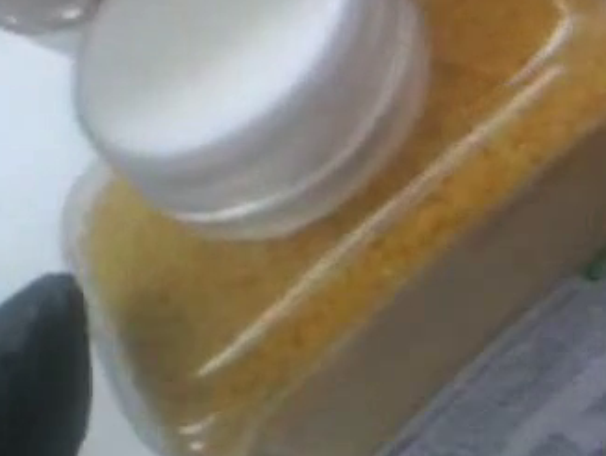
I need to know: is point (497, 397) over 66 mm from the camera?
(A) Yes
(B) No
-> (A) Yes
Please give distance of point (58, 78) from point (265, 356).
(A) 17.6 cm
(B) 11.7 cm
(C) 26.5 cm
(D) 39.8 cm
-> (A) 17.6 cm
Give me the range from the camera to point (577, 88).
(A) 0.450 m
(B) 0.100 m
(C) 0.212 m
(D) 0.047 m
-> (B) 0.100 m
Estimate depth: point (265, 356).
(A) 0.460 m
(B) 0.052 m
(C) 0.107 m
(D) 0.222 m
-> (C) 0.107 m
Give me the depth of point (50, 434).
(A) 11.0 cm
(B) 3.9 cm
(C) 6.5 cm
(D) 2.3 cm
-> (A) 11.0 cm
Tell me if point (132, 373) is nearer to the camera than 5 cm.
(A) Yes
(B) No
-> (B) No
